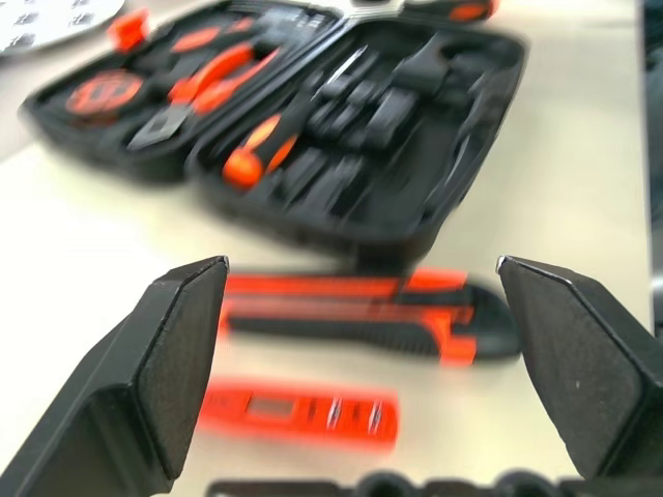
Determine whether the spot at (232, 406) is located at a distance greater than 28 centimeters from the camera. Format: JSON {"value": false}
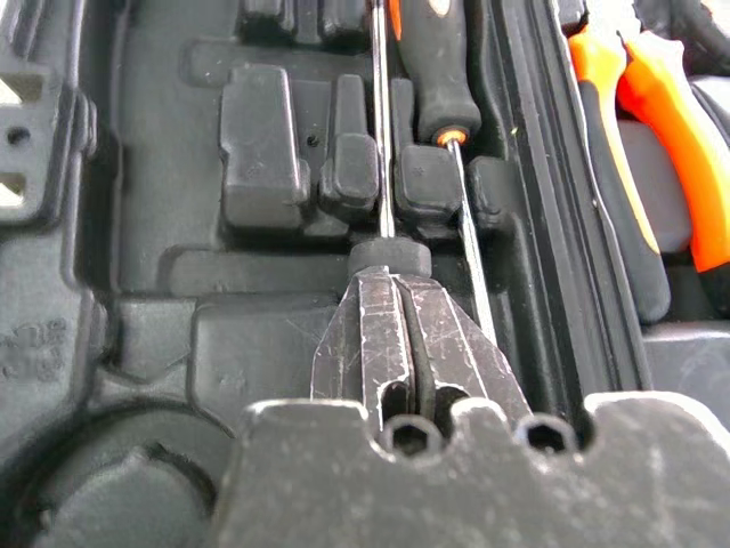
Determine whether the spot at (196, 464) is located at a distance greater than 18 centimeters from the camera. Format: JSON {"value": false}
